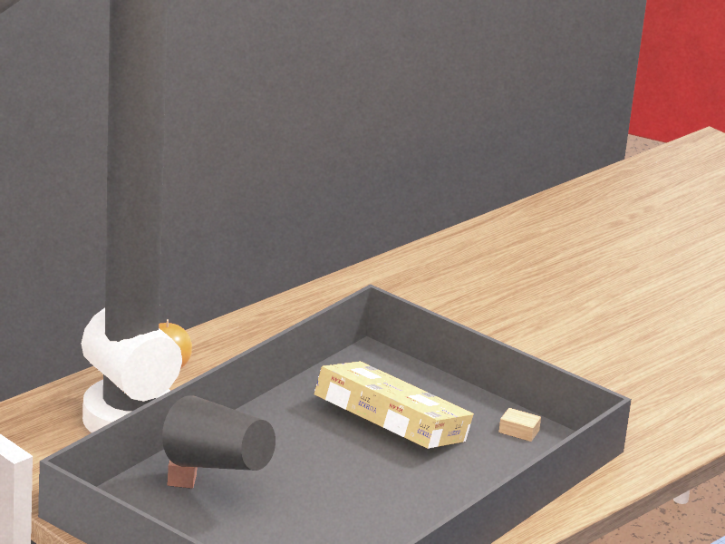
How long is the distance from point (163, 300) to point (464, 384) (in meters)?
0.493

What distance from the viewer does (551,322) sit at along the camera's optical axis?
3.392 m

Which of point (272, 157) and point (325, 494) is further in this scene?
point (272, 157)

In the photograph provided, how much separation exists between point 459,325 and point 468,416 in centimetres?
16.2

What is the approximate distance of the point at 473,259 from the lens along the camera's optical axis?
3.534 m

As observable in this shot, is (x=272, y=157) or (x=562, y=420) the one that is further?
(x=272, y=157)

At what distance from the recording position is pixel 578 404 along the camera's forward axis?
10.262 feet

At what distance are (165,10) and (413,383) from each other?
0.646m

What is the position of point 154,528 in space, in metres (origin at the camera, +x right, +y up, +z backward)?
(-0.225, -0.277, -2.772)

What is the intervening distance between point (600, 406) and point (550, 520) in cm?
20.0

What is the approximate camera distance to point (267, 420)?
3.111 metres

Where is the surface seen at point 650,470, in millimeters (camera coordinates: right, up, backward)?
(346, -238, -3084)

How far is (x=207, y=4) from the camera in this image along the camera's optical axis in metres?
3.332

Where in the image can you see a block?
(519,424)

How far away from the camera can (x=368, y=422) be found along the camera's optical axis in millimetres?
3126

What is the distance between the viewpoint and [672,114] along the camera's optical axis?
4.835m

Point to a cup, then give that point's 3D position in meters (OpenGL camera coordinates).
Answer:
[216, 436], at (-0.164, -0.184, -2.871)

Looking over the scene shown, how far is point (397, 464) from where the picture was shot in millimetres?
3045
